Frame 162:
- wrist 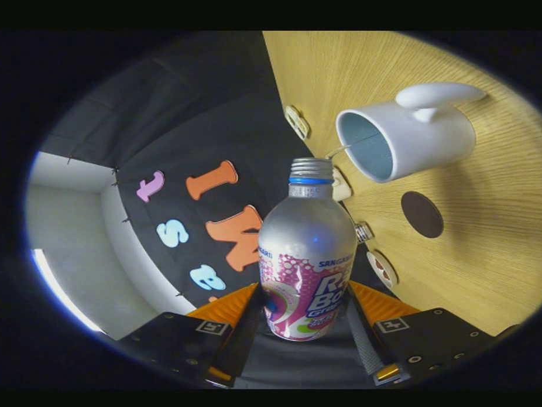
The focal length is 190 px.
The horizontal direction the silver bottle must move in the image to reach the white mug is right.
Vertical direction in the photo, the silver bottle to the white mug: up.
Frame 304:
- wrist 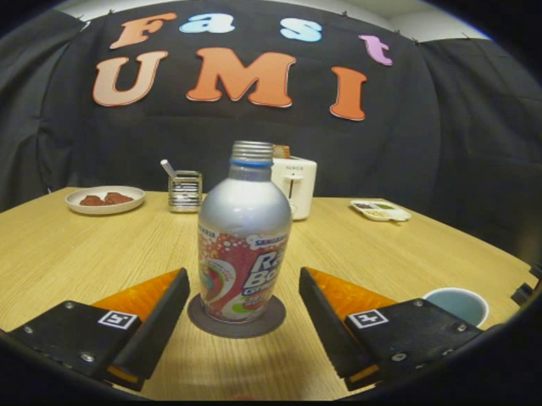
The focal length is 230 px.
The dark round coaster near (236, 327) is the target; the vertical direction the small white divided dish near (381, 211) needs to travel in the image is down.
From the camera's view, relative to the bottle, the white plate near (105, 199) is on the left.
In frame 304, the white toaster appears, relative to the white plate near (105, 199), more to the right.
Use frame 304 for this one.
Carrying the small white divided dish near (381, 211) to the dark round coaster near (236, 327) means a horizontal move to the left in the frame.
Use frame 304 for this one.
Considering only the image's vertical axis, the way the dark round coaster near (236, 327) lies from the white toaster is down.
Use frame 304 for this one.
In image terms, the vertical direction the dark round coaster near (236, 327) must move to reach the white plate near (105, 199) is up.
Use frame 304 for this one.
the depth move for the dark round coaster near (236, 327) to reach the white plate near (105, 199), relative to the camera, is farther
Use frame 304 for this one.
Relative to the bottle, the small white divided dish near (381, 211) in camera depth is farther.
